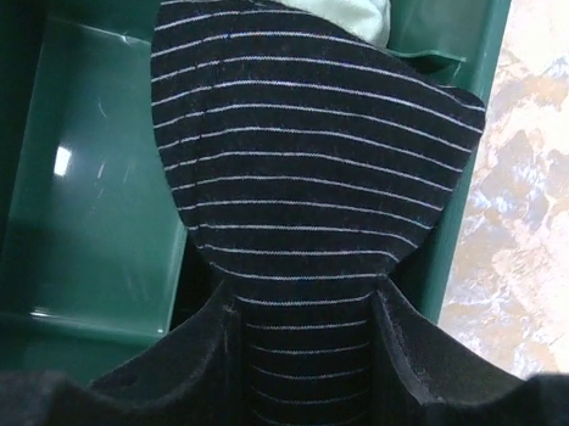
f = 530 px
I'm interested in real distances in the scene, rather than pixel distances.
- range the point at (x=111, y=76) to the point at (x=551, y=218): 192 millimeters
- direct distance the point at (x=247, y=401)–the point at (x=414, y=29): 116 millimeters
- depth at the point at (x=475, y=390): 67 millimeters
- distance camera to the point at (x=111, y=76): 188 millimeters
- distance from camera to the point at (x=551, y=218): 231 millimeters
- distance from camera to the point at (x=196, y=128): 113 millimeters
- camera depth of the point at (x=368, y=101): 112 millimeters
